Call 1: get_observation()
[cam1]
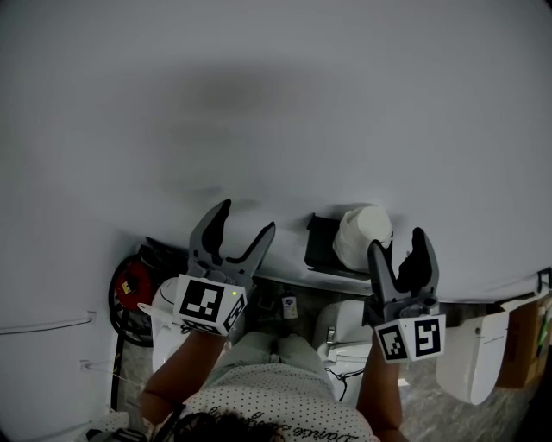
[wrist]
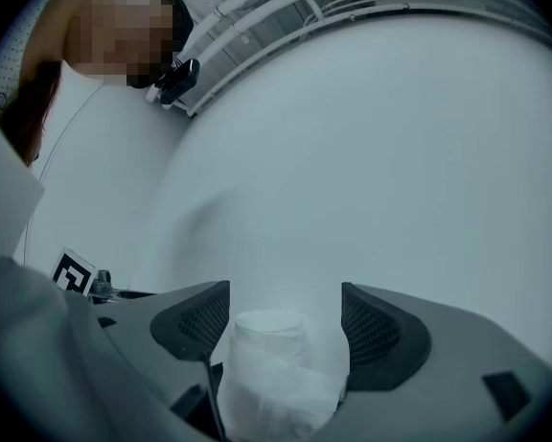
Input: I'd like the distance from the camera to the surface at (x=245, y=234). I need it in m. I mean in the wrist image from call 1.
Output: The z-distance from the camera to the surface at (x=245, y=234) is 0.222m.
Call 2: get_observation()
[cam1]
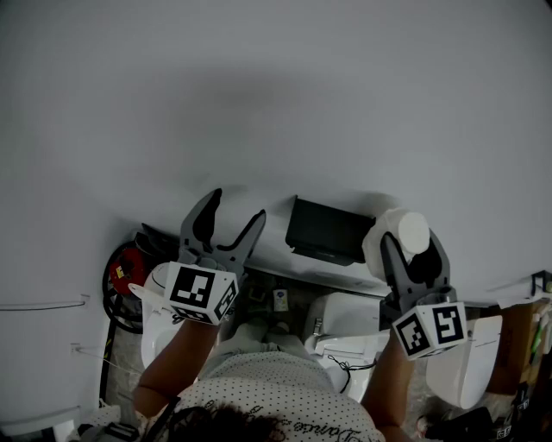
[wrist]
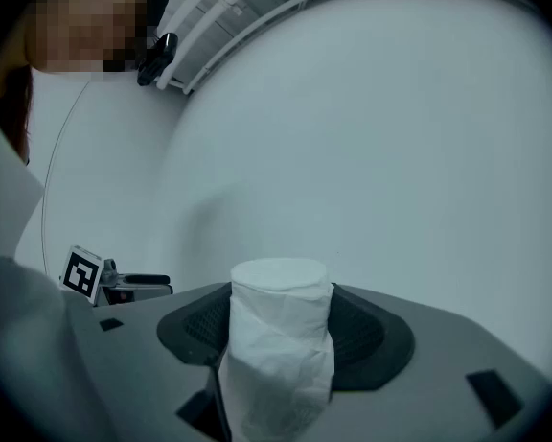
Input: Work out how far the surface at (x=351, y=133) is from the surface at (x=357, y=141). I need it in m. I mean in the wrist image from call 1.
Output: Straight-line distance, the surface at (x=351, y=133) to the surface at (x=357, y=141): 0.019m.
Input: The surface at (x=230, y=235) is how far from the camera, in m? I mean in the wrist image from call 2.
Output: From the lens, the surface at (x=230, y=235) is about 0.267m away.
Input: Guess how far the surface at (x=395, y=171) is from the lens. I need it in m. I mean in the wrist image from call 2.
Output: The surface at (x=395, y=171) sits 0.125m from the camera.
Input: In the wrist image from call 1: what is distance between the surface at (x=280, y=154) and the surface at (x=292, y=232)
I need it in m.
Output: The surface at (x=292, y=232) lies at a distance from the surface at (x=280, y=154) of about 0.145m.
